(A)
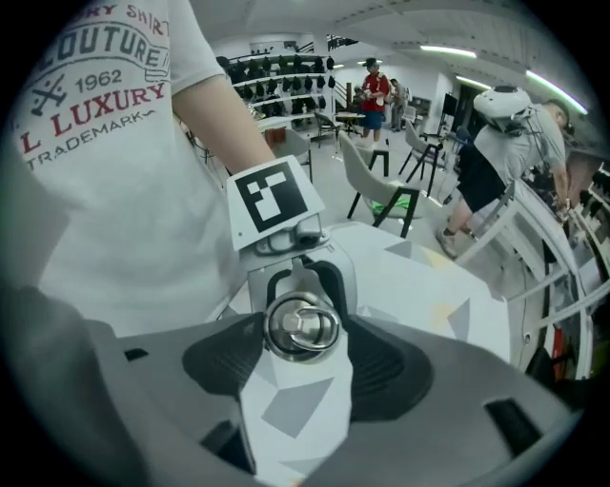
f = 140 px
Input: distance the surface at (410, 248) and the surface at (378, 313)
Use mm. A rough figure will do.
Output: Roughly 157 mm.
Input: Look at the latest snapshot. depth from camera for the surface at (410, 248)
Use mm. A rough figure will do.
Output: Roughly 267 mm.
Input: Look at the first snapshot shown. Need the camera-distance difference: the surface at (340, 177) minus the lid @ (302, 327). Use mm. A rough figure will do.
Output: Roughly 1715 mm.
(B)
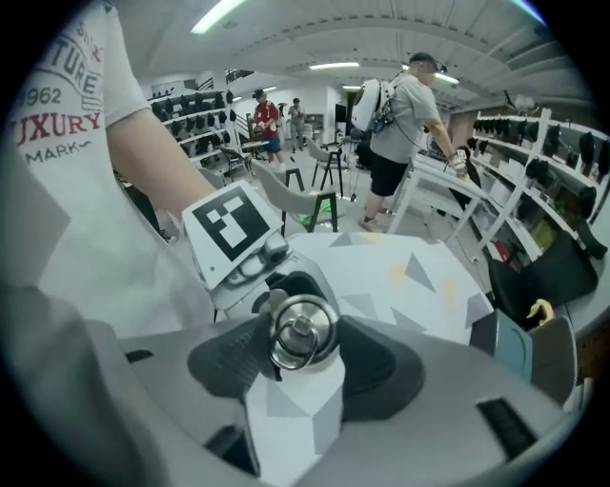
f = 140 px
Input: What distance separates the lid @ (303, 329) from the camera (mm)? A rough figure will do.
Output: Roughly 102 mm.
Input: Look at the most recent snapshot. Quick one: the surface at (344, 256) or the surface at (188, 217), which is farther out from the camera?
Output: The surface at (344, 256).
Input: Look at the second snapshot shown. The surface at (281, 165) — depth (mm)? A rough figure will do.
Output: Roughly 2529 mm.
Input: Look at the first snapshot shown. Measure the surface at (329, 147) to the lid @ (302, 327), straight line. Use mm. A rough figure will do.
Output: Roughly 3125 mm.
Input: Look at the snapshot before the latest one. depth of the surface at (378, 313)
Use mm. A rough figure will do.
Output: Roughly 206 mm.
